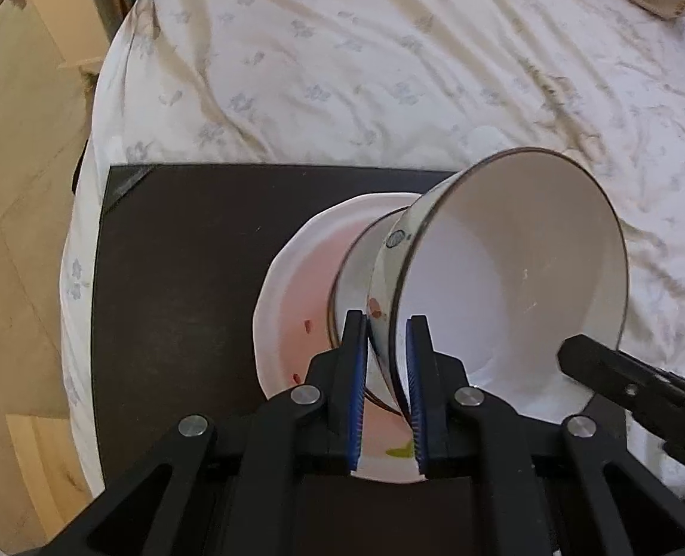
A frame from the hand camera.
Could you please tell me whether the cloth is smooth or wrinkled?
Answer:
It is wrinkled.
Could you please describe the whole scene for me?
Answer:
A black gripper is holding the rim of a white bowl with a dark edge, tilted above another dark-rimmed piece of dishware and a pinkish-white dish. The dishes are on a dark, flat board that lies on a white cloth with a faint floral print. A tan floor is visible along the left side.
Checking: how far is the point at (383, 28) from my camera right now? A rough figure will do. Reply in plain English.
Answer:
Roughly 0.34m.
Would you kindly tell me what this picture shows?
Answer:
It shows a black gripper handling a white bowl over other dishes on a dark board, with a pale floral cloth underneath.
